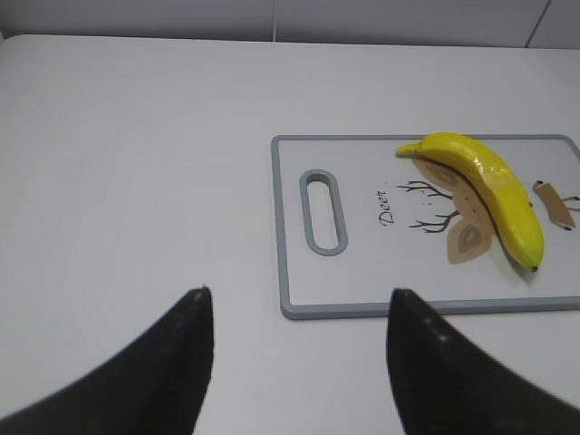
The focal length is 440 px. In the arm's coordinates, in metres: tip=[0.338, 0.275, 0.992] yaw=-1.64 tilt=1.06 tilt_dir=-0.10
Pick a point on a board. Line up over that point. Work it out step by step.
Board: at (290, 227)
Going straight down, the gripper lands: below the image
Error right in the image ≈ 0.011 m
Error up in the image ≈ 0.207 m
Image right, in the arm's axes = (cos(yaw), sin(yaw)) = (cos(-1.64), sin(-1.64)) = (-0.069, -0.998)
Image up, in the arm's axes = (-sin(yaw), cos(yaw)) = (0.998, -0.069)
Move = error right * image right + error up * image up = 0.011 * (-0.069, -0.998) + 0.207 * (0.998, -0.069) = (0.206, -0.025) m
New position = tip + move = (0.338, 0.275) + (0.206, -0.025) = (0.544, 0.250) m
Distance to move = sqrt(0.206^2 + (-0.025)^2) = 0.208 m
Lined up before the move (within 0.02 m)? 0.208 >= 0.02, so no
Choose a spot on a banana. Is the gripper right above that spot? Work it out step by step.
Banana: at (489, 186)
Going straight down, the gripper lands: below the image
Error right in the image ≈ 0.206 m
Error up in the image ≈ 0.249 m
Image right, in the arm's axes = (cos(yaw), sin(yaw)) = (cos(-1.64), sin(-1.64)) = (-0.069, -0.998)
Image up, in the arm's axes = (-sin(yaw), cos(yaw)) = (0.998, -0.069)
Move = error right * image right + error up * image up = 0.206 * (-0.069, -0.998) + 0.249 * (0.998, -0.069) = (0.234, -0.223) m
New position = tip + move = (0.338, 0.275) + (0.234, -0.223) = (0.572, 0.052) m
Distance to move = sqrt(0.234^2 + (-0.223)^2) = 0.323 m
Lined up (within 0.02 m)? 0.323 >= 0.02, so no
